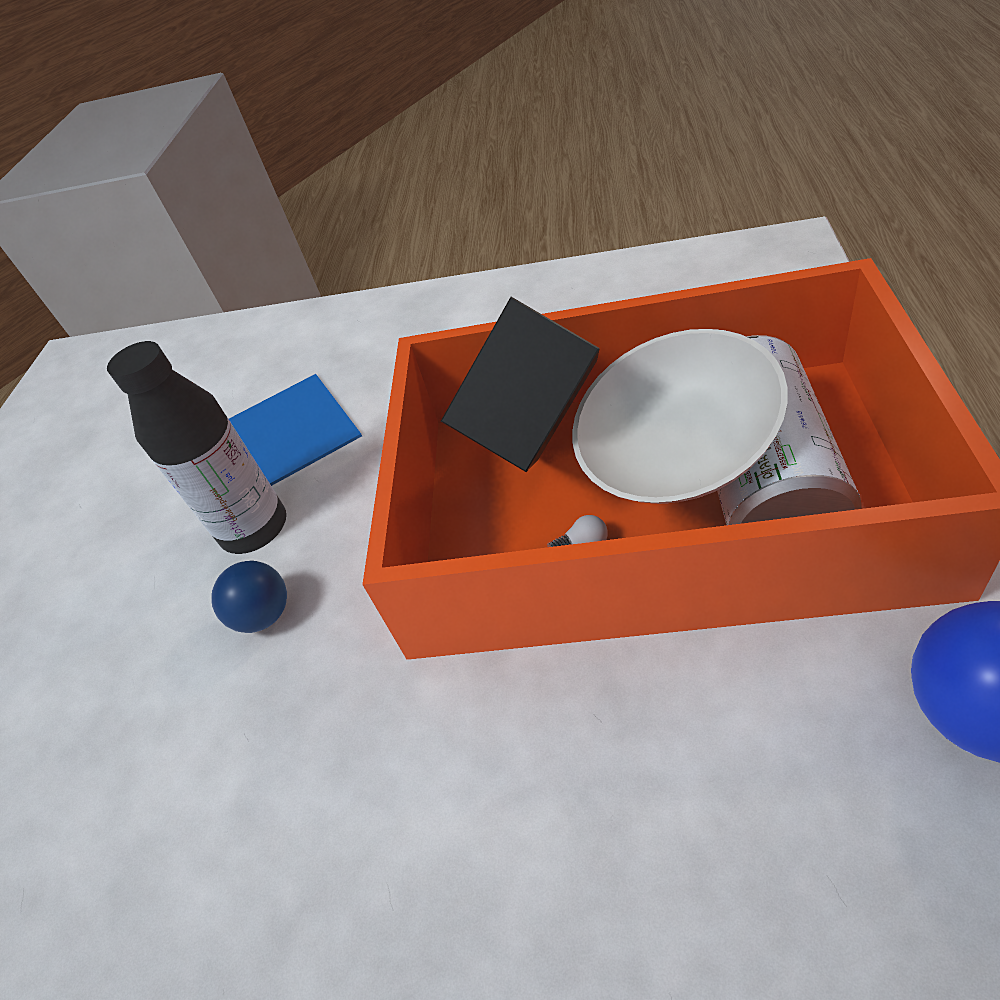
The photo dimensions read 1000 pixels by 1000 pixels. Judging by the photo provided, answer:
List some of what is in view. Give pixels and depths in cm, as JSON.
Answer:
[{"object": "tile", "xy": [294, 429], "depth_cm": 56.4}, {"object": "bowl", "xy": [680, 416], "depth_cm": 41.0}]

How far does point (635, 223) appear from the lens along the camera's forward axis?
91.63 inches

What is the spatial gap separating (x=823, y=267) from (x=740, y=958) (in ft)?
1.235

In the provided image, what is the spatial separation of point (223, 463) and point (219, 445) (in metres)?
0.012

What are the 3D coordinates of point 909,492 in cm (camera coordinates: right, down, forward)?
(23.2, -0.4, 41.4)

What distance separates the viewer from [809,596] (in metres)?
0.366

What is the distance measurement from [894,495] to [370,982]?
36.4cm

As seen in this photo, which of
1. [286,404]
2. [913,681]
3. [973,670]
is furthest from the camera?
[286,404]

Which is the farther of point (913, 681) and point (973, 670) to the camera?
point (913, 681)

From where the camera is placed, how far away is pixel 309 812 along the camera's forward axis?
1.198 feet

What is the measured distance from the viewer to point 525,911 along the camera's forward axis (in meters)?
0.317

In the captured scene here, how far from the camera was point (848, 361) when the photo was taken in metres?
0.483

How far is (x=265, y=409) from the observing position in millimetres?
588

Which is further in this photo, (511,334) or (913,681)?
(511,334)

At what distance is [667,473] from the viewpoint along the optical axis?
0.394 meters

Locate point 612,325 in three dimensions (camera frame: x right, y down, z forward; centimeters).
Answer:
(7.3, -11.3, 47.2)

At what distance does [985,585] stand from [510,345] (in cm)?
26.4

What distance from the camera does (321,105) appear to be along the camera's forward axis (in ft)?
9.890
